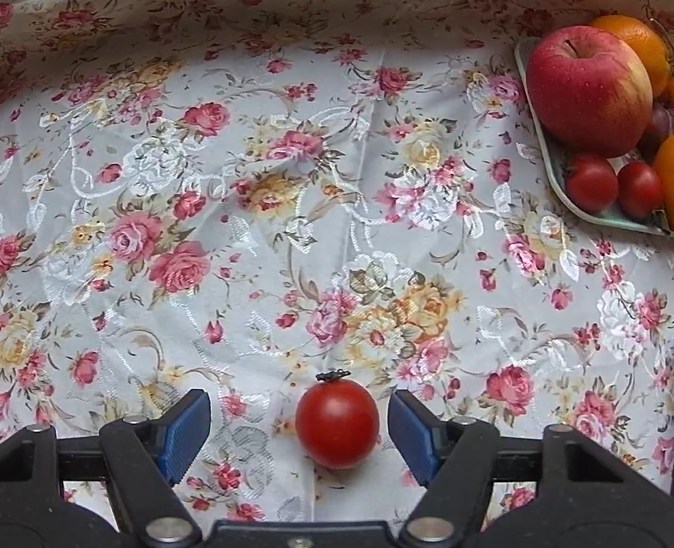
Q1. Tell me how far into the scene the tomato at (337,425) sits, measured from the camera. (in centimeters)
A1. 15.7 cm

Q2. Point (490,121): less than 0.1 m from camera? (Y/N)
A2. N

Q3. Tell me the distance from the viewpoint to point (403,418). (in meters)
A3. 0.123 m

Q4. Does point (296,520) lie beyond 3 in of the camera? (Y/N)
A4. Y

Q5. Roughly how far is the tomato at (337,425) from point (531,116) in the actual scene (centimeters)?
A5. 22.0 cm

